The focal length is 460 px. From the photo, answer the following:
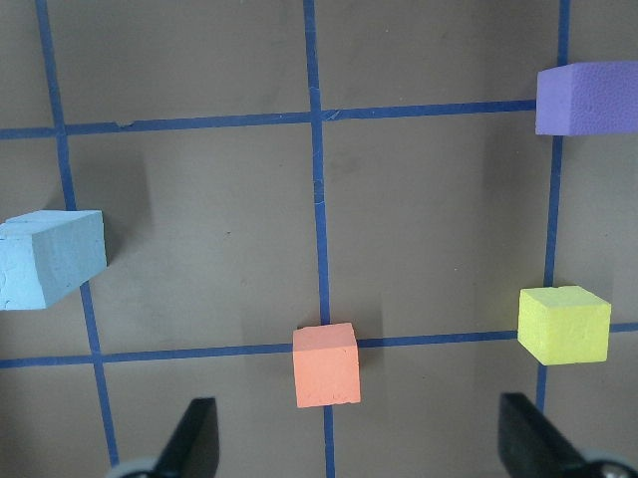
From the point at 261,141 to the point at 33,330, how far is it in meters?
0.312

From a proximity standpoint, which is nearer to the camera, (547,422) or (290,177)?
(547,422)

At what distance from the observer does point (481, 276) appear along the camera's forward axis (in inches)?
19.02

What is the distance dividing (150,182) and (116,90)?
90mm

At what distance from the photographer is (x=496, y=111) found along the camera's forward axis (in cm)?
44.6

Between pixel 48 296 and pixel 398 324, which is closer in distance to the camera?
pixel 48 296

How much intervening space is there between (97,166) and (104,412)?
0.269m

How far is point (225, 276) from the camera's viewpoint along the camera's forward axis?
477 millimetres

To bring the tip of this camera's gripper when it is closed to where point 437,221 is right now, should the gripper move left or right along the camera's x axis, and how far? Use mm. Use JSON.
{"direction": "right", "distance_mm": 106}

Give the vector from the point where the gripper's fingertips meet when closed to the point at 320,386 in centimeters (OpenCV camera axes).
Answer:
(-1.2, 8.2, 27.6)

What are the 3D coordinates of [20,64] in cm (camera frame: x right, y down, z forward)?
(-27.9, -16.2, 42.7)

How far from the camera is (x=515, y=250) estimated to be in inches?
18.81

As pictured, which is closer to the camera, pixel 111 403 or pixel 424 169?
pixel 424 169

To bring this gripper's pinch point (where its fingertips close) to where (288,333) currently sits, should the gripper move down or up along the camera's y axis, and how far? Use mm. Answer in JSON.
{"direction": "down", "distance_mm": 42}

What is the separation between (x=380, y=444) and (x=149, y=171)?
0.387 metres

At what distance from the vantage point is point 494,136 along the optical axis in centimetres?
45.2

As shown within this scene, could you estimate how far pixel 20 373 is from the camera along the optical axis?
1.629ft

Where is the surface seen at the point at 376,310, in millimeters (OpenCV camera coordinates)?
(58, 75, 489)

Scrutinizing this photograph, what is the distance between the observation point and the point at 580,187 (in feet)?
1.525

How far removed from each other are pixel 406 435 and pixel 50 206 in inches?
17.66

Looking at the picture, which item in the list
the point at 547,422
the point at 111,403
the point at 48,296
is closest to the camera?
the point at 547,422

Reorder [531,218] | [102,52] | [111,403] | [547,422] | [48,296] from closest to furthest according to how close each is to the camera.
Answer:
[547,422]
[48,296]
[102,52]
[531,218]
[111,403]

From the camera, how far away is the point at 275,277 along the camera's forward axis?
47.9 centimetres

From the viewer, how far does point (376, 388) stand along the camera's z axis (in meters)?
0.509

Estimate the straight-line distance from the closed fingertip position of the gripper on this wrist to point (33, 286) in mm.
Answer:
305

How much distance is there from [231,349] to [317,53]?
0.311m

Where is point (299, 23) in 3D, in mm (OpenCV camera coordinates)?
(-20, -198, 425)
